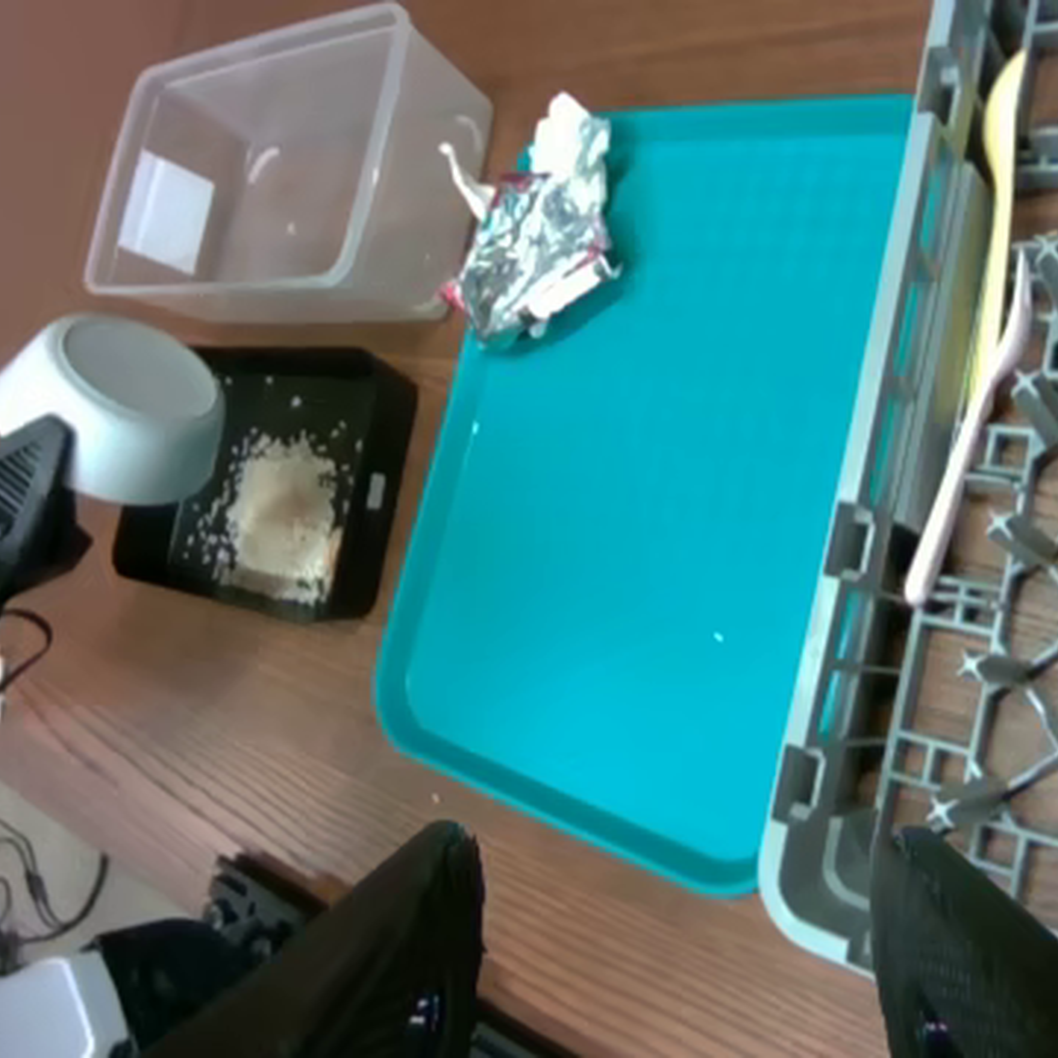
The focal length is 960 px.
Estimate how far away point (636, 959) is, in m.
0.49
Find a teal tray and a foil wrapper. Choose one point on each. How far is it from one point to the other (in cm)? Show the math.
Teal tray: at (595, 645), depth ≈ 53.8 cm
Foil wrapper: at (536, 265), depth ≈ 55.7 cm
Offset in the image plane ≈ 22.2 cm
Depth offset = 55.7 - 53.8 = 1.9 cm
Distance = √(offset in the image plane² + depth offset²) = √(22.2² + 1.9²) = 22.3 cm
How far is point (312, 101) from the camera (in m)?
0.71
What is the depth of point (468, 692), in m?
0.58
